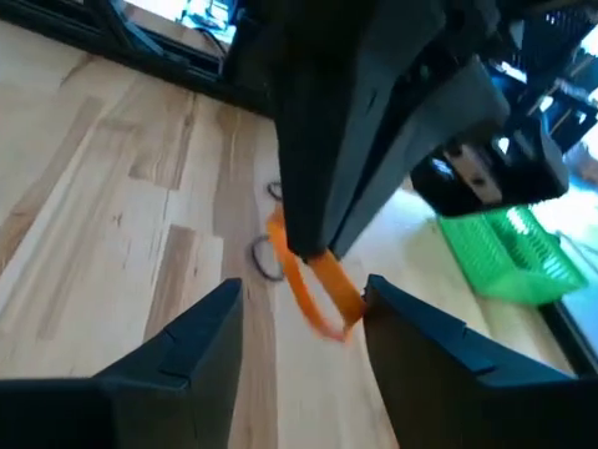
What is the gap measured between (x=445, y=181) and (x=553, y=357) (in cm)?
31.8

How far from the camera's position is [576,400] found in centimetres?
4.3

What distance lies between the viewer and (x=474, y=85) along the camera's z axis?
0.13 meters

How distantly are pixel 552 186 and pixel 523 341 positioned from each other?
0.986 ft

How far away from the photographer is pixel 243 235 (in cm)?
33.9

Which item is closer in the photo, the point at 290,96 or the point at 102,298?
the point at 290,96

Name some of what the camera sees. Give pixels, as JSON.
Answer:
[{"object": "orange rubber band", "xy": [315, 289]}]

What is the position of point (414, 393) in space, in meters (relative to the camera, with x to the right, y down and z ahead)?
(0.021, 0.032, 0.077)

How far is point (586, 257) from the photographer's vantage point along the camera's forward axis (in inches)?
111.44

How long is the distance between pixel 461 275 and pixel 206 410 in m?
0.43

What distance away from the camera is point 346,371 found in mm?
291

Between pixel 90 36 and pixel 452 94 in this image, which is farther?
pixel 90 36

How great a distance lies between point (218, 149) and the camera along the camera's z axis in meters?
0.41

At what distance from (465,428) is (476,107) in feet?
0.34

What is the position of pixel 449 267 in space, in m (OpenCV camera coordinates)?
(0.159, 0.046, 0.445)

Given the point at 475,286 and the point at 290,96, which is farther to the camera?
the point at 475,286

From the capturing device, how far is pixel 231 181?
38.1cm

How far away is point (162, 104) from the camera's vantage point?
1.381 feet
